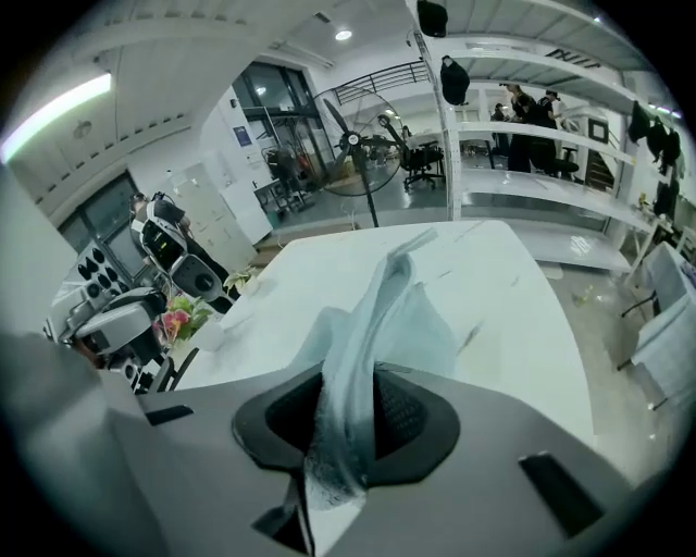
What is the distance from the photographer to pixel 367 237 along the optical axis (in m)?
0.443

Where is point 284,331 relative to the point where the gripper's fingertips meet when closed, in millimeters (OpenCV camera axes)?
(-111, 37, 176)

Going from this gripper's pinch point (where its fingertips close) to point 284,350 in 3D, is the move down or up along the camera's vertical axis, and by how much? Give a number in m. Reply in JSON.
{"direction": "down", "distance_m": 0.061}

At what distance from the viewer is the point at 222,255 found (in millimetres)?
2085

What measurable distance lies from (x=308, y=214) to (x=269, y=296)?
8.631 feet

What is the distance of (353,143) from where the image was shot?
87.2 centimetres

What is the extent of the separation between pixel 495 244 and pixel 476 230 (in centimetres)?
6.7

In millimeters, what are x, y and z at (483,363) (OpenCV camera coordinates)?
(158, 96, 149)

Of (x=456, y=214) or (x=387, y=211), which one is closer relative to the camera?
(x=456, y=214)

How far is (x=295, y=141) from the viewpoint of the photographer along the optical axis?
11.792 feet

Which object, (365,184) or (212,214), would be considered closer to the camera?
(365,184)

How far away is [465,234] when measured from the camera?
32.7 centimetres

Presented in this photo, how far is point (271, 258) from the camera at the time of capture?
2.250m

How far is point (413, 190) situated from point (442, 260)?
7.325ft

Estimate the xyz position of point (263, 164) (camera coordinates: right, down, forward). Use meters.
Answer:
(-1.784, -2.458, 2.795)

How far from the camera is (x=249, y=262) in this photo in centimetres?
249.4

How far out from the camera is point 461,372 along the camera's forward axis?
15.3 cm

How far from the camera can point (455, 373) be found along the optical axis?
0.155 metres

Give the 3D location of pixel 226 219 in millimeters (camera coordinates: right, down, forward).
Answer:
(-1849, -951, 2069)

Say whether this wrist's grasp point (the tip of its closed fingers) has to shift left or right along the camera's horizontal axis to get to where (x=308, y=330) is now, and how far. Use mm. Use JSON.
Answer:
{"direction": "left", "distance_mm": 62}

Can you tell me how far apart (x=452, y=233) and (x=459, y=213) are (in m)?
0.816

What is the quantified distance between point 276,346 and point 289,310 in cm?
7.9

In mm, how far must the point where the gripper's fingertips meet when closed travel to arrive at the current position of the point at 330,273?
276

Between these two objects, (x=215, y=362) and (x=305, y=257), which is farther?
(x=305, y=257)

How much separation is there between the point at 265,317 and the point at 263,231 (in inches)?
110.53

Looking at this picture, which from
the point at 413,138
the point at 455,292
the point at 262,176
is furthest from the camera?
the point at 262,176

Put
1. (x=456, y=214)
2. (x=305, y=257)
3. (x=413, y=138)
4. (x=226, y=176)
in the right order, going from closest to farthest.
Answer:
(x=305, y=257), (x=456, y=214), (x=413, y=138), (x=226, y=176)
